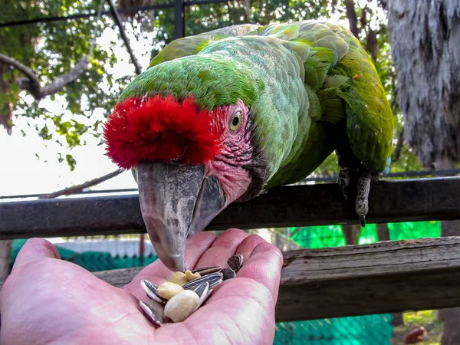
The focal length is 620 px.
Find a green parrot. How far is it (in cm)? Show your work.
Pixel: (247, 122)
Edge pixels: (118, 163), (378, 80)
Size in pixels = sqrt((378 - 118)^2 + (163 - 80)^2) = 273 px
Physical size: about 20.0 cm
Distance from the camera = focal length * physical size / size in pixels = 620 * 20.0 / 273 = 45.4 cm
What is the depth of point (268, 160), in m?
0.467
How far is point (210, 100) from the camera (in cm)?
41.0
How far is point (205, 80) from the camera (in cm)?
41.4
